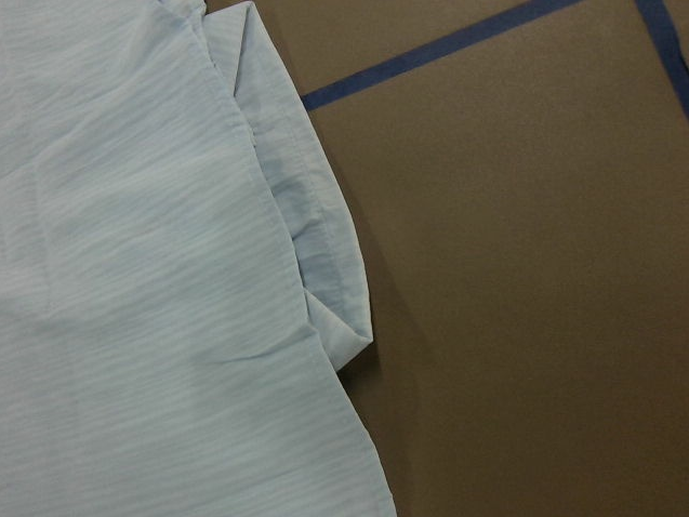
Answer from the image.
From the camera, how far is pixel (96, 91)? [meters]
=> Approx. 0.31 m
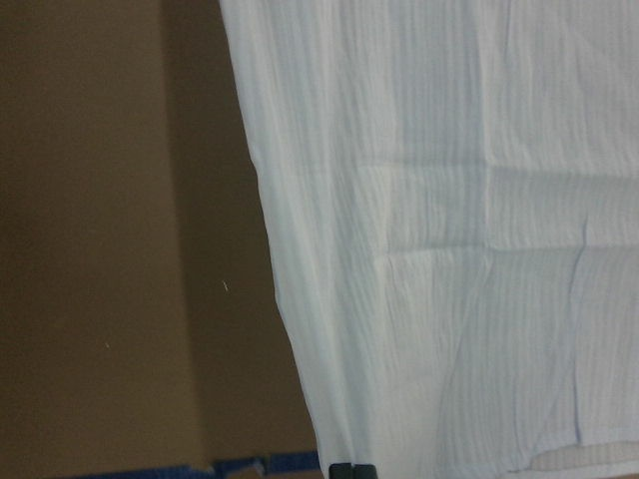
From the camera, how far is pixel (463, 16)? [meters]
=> Approx. 0.22 m
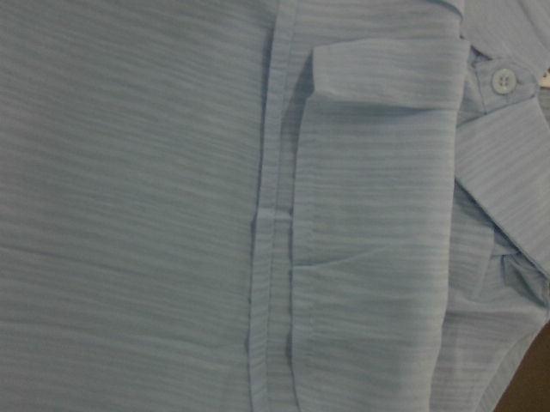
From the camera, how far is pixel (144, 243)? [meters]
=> Approx. 0.17 m
